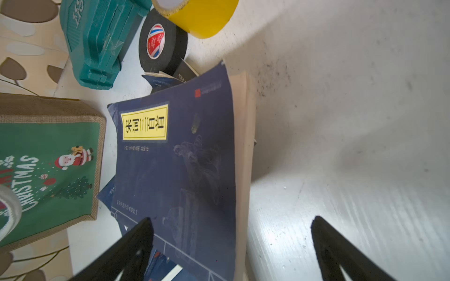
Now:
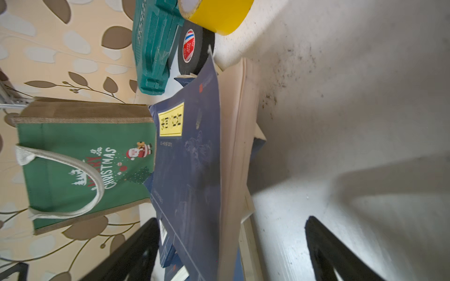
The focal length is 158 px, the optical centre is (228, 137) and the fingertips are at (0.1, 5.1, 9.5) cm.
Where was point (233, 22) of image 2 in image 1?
[210, 28]
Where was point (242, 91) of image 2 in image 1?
[247, 101]
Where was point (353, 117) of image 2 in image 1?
[318, 124]
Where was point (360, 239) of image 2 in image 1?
[324, 213]
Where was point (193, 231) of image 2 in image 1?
[196, 234]
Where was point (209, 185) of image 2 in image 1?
[217, 186]
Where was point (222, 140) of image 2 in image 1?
[236, 144]
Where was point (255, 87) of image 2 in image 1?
[254, 98]
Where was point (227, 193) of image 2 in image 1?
[239, 190]
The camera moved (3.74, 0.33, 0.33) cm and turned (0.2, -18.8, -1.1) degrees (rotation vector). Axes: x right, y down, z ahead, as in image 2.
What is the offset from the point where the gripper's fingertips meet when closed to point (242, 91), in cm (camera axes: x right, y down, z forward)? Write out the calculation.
In image 1: (247, 101)
Lens distortion: small
Corrected for the turn = (247, 101) rotated by (-0.2, 18.8, 1.1) degrees = (305, 99)
Shift in x = 305 - 242 = 63 px
Pixels from centre = 305 - 228 = 77 px
Depth = (focal length * move right - pixels from centre * move ahead) / shift = (158 * 3.74 - 77 * 0.33) / 63 = (590.92 - 25.41) / 63 = 565.51 / 63 = 9.0 cm
Right of the camera = (x - centre x) * depth / focal length = (242 - 228) * 9.0 / 158 = 0.8 cm
Down from the camera = (y - centre y) * depth / focal length = (91 - 137) * 9.0 / 158 = -2.6 cm
Offset = (right, down, depth) - fingertips = (0.8, -2.6, 9.0) - (0.1, 5.1, 9.5) = (0.7, -7.7, -0.5) cm
Between the fingers? no
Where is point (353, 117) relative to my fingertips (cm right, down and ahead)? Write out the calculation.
In image 1: (318, 124)
Lens distortion: small
Corrected for the turn = (318, 124) rotated by (-0.2, 18.8, 1.1) degrees = (407, 123)
Shift in x = 407 - 353 = 54 px
Pixels from centre = 407 - 228 = 179 px
Depth = (focal length * move right - pixels from centre * move ahead) / shift = (158 * 3.74 - 179 * 0.33) / 54 = (590.92 - 59.07) / 54 = 531.85 / 54 = 9.8 cm
Right of the camera = (x - centre x) * depth / focal length = (353 - 228) * 9.8 / 158 = 7.8 cm
Down from the camera = (y - centre y) * depth / focal length = (117 - 137) * 9.8 / 158 = -1.2 cm
Offset = (right, down, depth) - fingertips = (7.8, -1.2, 9.8) - (0.1, 5.1, 9.5) = (7.7, -6.3, 0.3) cm
Between the fingers? no
